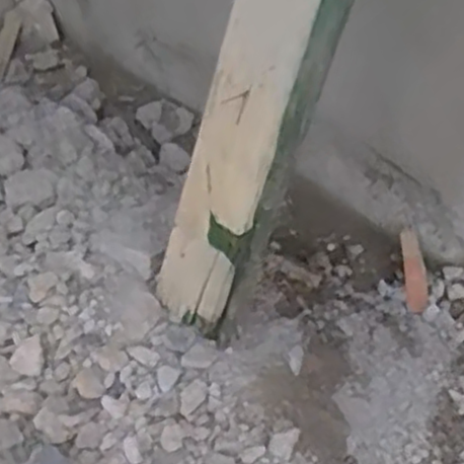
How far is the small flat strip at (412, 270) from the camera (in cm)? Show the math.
Opposite edges: (411, 229), (419, 313)
Actual size ≈ 18.1 cm
Apparent size = √((419 - 411)² + (313 - 229)²) = 84 px
Focal length ≈ 760 px
Distance = focal length × actual size / apparent size = 760 × 18.1 / 84 = 163.8 cm
